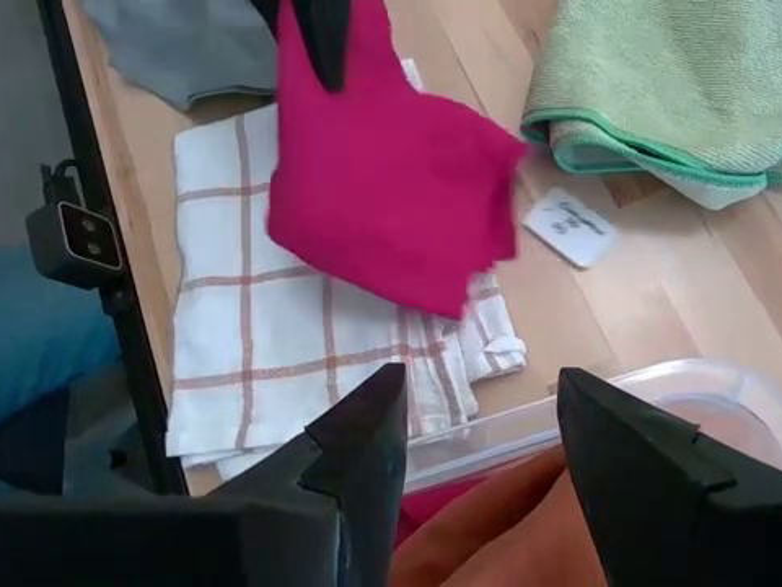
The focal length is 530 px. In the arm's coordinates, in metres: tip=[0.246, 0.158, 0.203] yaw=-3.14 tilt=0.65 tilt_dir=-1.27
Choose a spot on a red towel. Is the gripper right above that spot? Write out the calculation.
Red towel: pixel (391, 180)
Going straight down, the gripper lands at: (530, 418)
Error right in the picture ≈ -0.068 m
Error up in the picture ≈ 0.127 m
Picture right, in the arm's axes = (cos(yaw), sin(yaw)) = (cos(-3.14), sin(-3.14)) = (-1.000, -0.002)
Picture up, in the arm's axes = (-sin(yaw), cos(yaw)) = (0.002, -1.000)
Move = error right × picture right + error up × picture up = -0.068 × (-1.000, -0.002) + 0.127 × (0.002, -1.000) = (0.068, -0.127) m
Target = tip + move = (0.246, 0.158) + (0.068, -0.127) = (0.314, 0.031) m
Distance to move = √(0.068² + (-0.127)²) = 0.144 m
Lined up (within 0.02 m)? 0.144 ≥ 0.02, so no
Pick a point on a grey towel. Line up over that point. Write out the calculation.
Grey towel: pixel (193, 48)
Going straight down, the gripper lands at: (530, 418)
Error right in the picture ≈ -0.235 m
Error up in the picture ≈ 0.267 m
Picture right, in the arm's axes = (cos(yaw), sin(yaw)) = (cos(-3.14), sin(-3.14)) = (-1.000, -0.002)
Picture up, in the arm's axes = (-sin(yaw), cos(yaw)) = (0.002, -1.000)
Move = error right × picture right + error up × picture up = -0.235 × (-1.000, -0.002) + 0.267 × (0.002, -1.000) = (0.236, -0.267) m
Target = tip + move = (0.246, 0.158) + (0.236, -0.267) = (0.482, -0.109) m
Distance to move = √(0.236² + (-0.267)²) = 0.356 m
Lined up to begin with (within 0.02 m)? 0.356 ≥ 0.02, so no
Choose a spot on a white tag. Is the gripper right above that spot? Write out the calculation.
White tag: pixel (569, 227)
Going straight down, the gripper lands at: (530, 418)
Error right in the picture ≈ 0.028 m
Error up in the picture ≈ 0.116 m
Picture right, in the arm's axes = (cos(yaw), sin(yaw)) = (cos(-3.14), sin(-3.14)) = (-1.000, -0.002)
Picture up, in the arm's axes = (-sin(yaw), cos(yaw)) = (0.002, -1.000)
Move = error right × picture right + error up × picture up = 0.028 × (-1.000, -0.002) + 0.116 × (0.002, -1.000) = (-0.028, -0.116) m
Target = tip + move = (0.246, 0.158) + (-0.028, -0.116) = (0.218, 0.042) m
Distance to move = √((-0.028)² + (-0.116)²) = 0.119 m
Lined up (within 0.02 m)? 0.119 ≥ 0.02, so no
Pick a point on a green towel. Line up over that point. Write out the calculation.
Green towel: pixel (693, 90)
Going straight down, the gripper lands at: (530, 418)
Error right in the picture ≈ 0.099 m
Error up in the picture ≈ 0.179 m
Picture right, in the arm's axes = (cos(yaw), sin(yaw)) = (cos(-3.14), sin(-3.14)) = (-1.000, -0.002)
Picture up, in the arm's axes = (-sin(yaw), cos(yaw)) = (0.002, -1.000)
Move = error right × picture right + error up × picture up = 0.099 × (-1.000, -0.002) + 0.179 × (0.002, -1.000) = (-0.099, -0.179) m
Target = tip + move = (0.246, 0.158) + (-0.099, -0.179) = (0.147, -0.021) m
Distance to move = √((-0.099)² + (-0.179)²) = 0.205 m
Lined up to begin with (within 0.02 m)? 0.205 ≥ 0.02, so no
